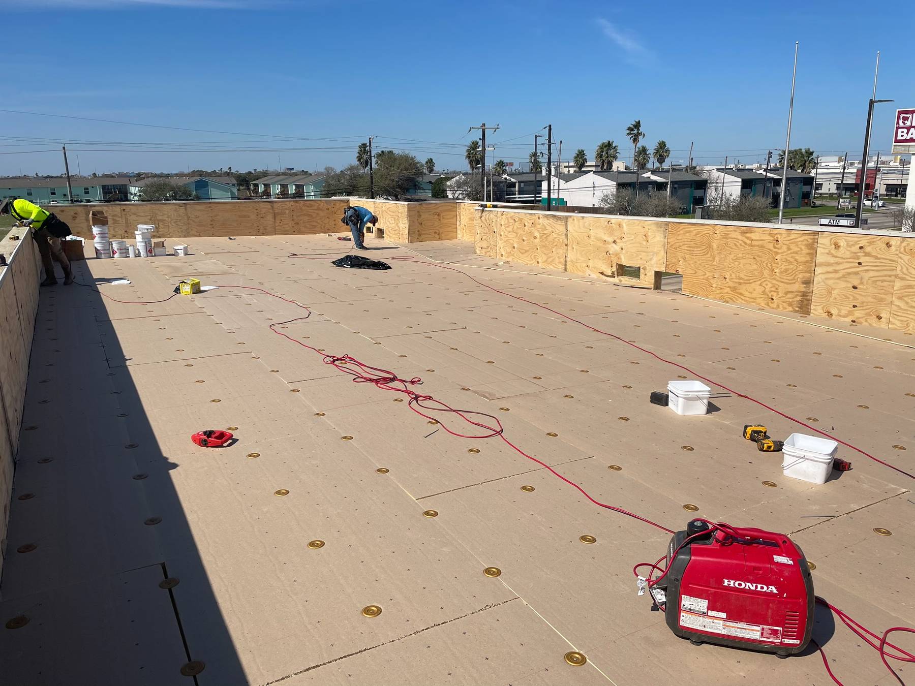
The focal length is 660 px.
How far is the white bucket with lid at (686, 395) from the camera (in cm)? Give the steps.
Edge pixels: (667, 395), (710, 395)
Real span parallel to the image plane ≈ 33.2 cm
Span in the image = 710 - 667 = 43 px
Distance from the camera = focal length × real span / span in the image = 660 × 33.2 / 43 = 509.6 cm
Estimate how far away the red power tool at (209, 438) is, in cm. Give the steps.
Edge pixels: (190, 438), (233, 438)
Real span parallel to the image plane ≈ 29.1 cm
Span in the image = 233 - 190 = 43 px
Distance from the camera = focal length × real span / span in the image = 660 × 29.1 / 43 = 446.7 cm
